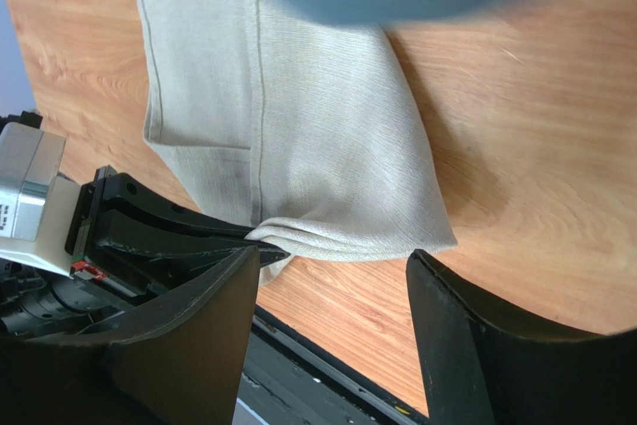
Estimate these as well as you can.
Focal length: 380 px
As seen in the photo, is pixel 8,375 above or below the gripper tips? below
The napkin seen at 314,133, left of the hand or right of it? left
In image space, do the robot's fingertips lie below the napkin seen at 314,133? yes
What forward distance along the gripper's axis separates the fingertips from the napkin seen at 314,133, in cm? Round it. 11
